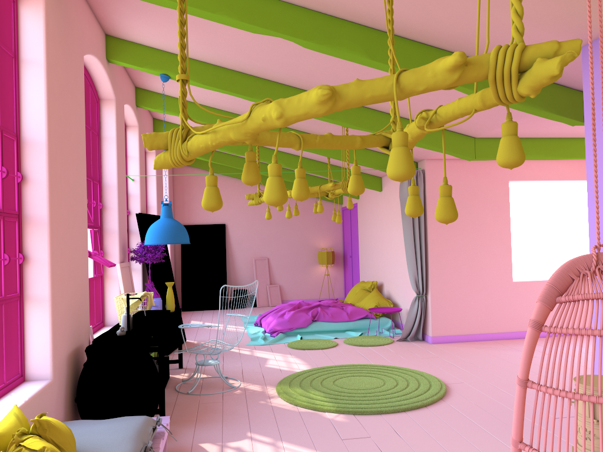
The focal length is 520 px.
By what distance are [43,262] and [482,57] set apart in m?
3.42

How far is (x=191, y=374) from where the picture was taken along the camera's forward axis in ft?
22.3

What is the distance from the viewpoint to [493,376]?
6.25m

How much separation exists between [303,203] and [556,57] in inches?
493

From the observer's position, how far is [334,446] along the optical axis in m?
4.25

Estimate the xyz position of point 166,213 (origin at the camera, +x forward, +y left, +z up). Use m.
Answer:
(6.06, 1.56, 0.21)

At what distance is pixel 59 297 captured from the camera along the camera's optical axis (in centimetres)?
408

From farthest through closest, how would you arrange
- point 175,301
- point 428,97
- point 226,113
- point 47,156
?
point 175,301 > point 226,113 > point 428,97 > point 47,156

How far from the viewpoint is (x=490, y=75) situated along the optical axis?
69.4 inches

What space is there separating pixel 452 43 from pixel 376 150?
417cm

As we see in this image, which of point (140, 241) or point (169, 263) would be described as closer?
point (140, 241)

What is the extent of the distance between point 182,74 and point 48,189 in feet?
6.29

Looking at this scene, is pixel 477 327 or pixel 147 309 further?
pixel 477 327

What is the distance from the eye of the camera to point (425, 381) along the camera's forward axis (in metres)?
5.90

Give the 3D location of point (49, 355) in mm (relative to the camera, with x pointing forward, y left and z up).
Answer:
(3894, 1881, -923)

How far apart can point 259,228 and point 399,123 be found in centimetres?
1218

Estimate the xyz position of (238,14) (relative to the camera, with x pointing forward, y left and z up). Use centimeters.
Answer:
(420, 50, 175)

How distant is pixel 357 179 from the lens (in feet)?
9.98

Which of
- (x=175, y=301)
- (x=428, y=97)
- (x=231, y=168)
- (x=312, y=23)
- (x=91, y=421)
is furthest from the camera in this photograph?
(x=231, y=168)

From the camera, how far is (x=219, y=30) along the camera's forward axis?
514 centimetres

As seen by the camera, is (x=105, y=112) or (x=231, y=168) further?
(x=231, y=168)

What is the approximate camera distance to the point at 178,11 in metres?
2.62

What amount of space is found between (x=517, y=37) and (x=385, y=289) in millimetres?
9045
